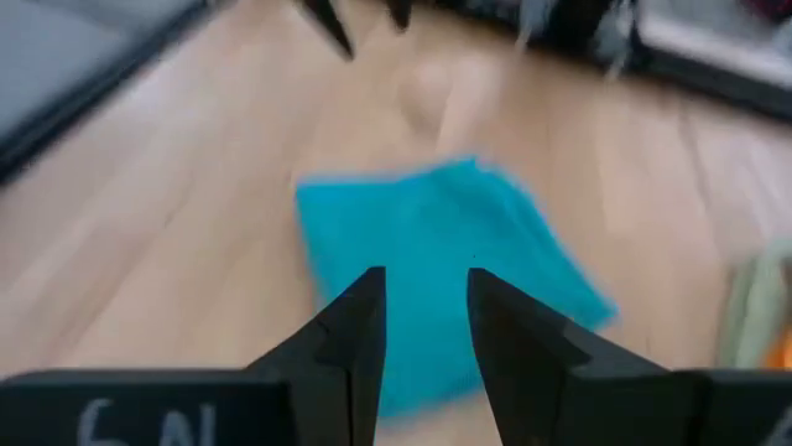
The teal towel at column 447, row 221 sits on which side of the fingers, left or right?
right
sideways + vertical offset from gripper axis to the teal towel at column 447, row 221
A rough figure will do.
right by 2 cm; down by 4 cm
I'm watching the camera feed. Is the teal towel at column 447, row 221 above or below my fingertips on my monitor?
above
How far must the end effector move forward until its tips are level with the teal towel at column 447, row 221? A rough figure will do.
16 cm
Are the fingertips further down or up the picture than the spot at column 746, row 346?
up
